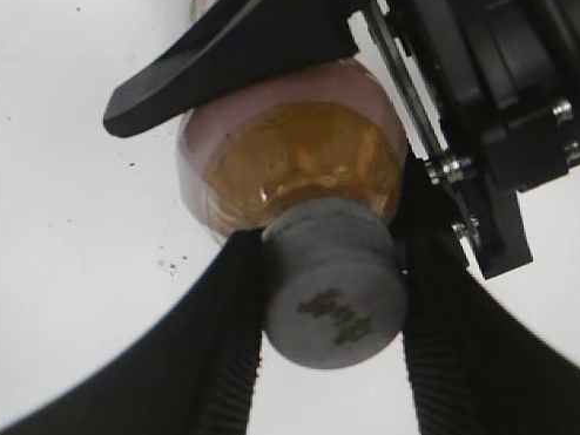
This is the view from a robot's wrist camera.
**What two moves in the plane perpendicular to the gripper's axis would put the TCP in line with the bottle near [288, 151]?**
Left: 1.0 cm, up: 2.1 cm

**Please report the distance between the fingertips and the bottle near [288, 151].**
Roughly 3.0 cm

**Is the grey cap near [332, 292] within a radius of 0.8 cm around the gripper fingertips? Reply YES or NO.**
NO

